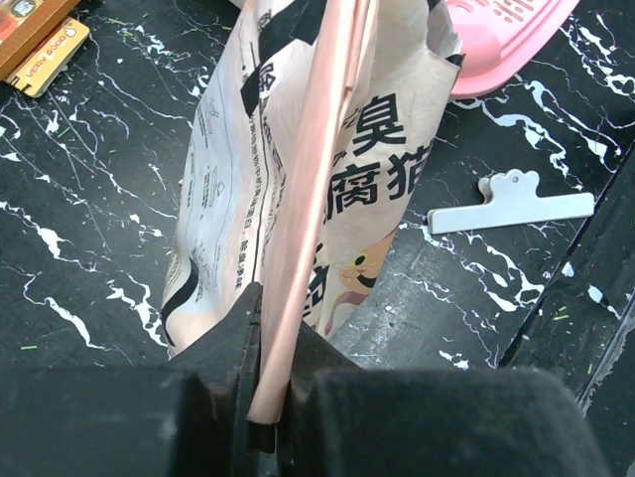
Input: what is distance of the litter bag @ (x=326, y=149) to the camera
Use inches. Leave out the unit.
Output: 3.6
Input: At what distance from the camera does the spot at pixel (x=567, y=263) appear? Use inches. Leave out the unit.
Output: 15.5
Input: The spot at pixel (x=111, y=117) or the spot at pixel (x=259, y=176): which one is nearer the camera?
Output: spot at pixel (x=259, y=176)
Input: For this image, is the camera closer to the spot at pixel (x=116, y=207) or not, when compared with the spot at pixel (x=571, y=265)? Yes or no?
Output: yes
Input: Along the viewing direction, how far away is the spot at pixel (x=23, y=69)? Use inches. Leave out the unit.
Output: 13.3
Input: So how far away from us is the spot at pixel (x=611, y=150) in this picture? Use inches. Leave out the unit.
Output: 16.7
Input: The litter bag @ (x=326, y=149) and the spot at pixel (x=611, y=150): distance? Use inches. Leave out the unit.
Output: 17.0
